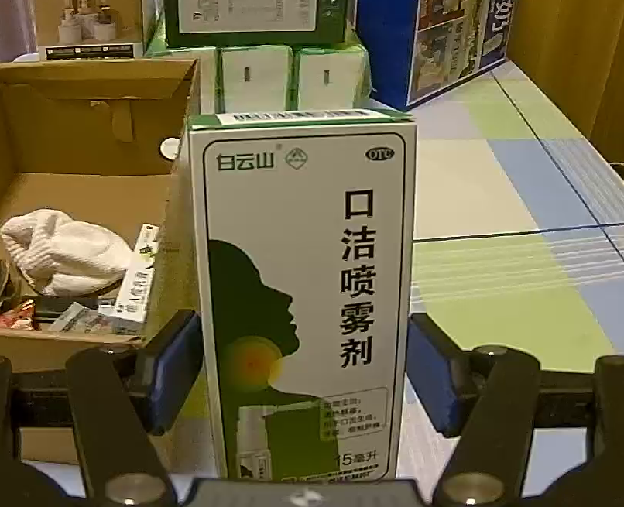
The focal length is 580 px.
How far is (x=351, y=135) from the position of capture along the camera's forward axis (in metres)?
0.133

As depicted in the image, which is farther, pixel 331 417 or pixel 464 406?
pixel 331 417

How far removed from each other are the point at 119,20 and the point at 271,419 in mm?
581

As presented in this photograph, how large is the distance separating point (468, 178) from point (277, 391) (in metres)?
0.513

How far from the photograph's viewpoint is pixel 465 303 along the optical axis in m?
0.475

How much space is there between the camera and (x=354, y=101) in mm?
671

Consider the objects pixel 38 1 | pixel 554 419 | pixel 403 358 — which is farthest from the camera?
pixel 38 1

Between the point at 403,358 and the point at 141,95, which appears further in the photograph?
the point at 141,95

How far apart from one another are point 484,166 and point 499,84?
24.4 cm

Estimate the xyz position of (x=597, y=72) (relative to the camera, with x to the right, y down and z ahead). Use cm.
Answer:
(54.7, -33.1, 96.9)

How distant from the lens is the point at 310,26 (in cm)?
60.7

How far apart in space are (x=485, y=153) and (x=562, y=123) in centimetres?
16.7

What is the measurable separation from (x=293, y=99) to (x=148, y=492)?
2.068 feet

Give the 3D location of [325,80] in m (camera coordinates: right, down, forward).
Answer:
(0.016, -0.199, 0.646)

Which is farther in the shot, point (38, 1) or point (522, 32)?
point (522, 32)

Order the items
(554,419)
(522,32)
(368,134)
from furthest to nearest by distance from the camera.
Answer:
(522,32) → (368,134) → (554,419)

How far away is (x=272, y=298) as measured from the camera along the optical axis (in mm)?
142

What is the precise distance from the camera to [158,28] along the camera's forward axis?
64.8 centimetres

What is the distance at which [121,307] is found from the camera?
0.371 m

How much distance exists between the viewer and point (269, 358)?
0.480 ft

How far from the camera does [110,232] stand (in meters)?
0.477

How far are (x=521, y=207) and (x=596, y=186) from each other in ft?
0.398

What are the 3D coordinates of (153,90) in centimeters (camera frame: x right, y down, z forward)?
(-14.9, -15.1, 51.5)
